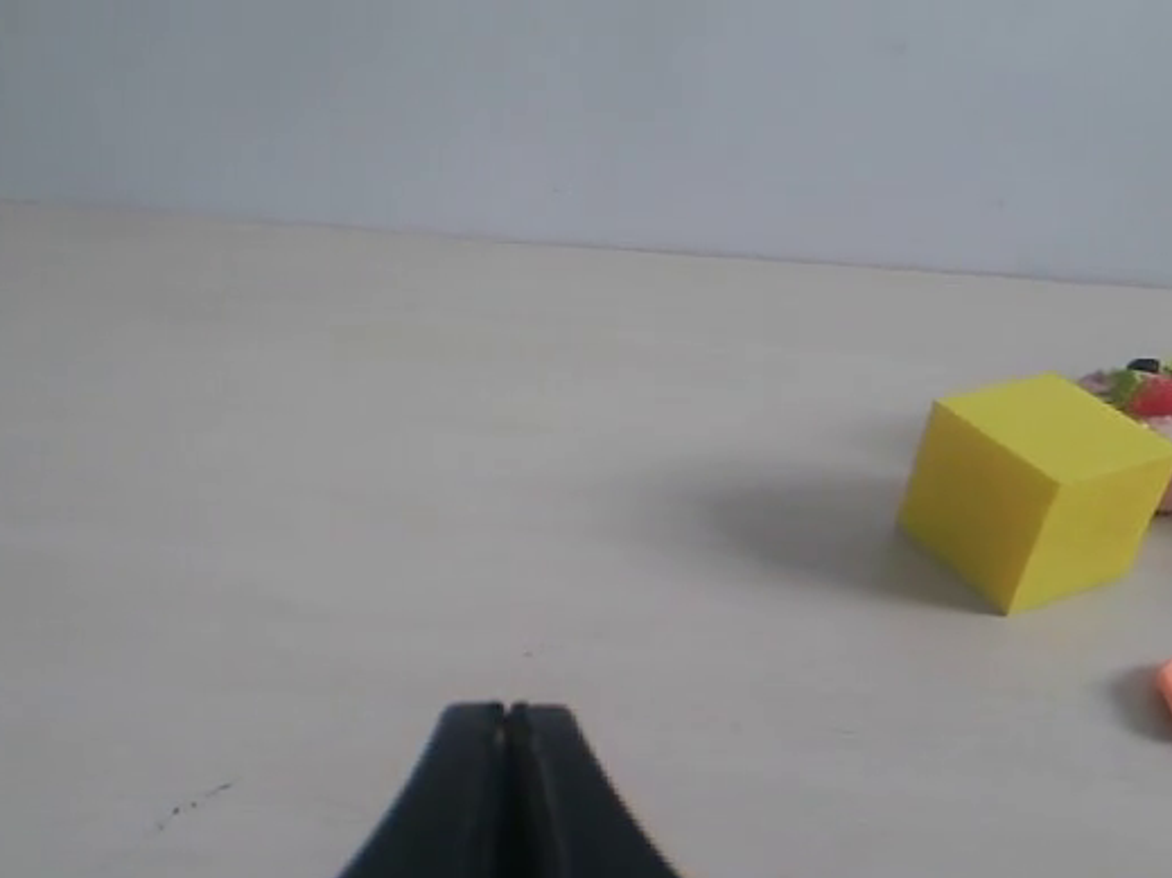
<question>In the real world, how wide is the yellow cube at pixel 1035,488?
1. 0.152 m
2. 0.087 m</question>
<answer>2.</answer>
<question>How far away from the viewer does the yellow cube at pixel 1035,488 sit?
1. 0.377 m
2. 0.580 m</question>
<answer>1.</answer>
